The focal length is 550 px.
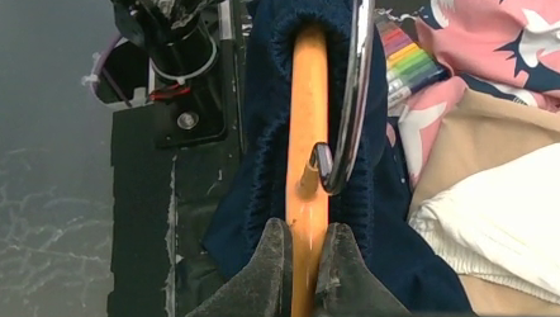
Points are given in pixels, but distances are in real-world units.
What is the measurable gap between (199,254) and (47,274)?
13.2 centimetres

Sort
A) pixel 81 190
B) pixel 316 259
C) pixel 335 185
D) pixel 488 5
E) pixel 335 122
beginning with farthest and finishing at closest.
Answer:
1. pixel 81 190
2. pixel 488 5
3. pixel 335 122
4. pixel 335 185
5. pixel 316 259

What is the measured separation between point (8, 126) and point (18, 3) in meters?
0.18

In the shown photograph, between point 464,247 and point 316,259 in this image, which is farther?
point 464,247

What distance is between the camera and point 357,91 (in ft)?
0.47

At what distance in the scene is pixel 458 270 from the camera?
15.02 inches

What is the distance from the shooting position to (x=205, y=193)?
501mm

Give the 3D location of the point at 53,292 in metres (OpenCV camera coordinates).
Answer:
(-0.187, 0.112, 0.479)

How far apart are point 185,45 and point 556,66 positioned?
12.83 inches

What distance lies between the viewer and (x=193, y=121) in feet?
1.76

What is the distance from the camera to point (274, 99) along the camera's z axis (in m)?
0.19

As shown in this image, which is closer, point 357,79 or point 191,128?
point 357,79

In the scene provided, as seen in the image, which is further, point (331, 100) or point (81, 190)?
point (81, 190)

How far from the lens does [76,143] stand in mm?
558

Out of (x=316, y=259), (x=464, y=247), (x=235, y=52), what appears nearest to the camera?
(x=316, y=259)

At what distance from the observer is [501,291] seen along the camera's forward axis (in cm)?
37.2

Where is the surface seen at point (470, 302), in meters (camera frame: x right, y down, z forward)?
(0.134, 0.101, 0.371)

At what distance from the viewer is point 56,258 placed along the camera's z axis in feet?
1.63

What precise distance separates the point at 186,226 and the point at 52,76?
0.25 m

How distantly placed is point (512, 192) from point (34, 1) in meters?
0.58

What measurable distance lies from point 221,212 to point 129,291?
3.92 inches

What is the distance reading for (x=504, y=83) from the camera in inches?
18.21

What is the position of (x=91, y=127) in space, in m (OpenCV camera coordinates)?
(-0.183, -0.030, 0.565)
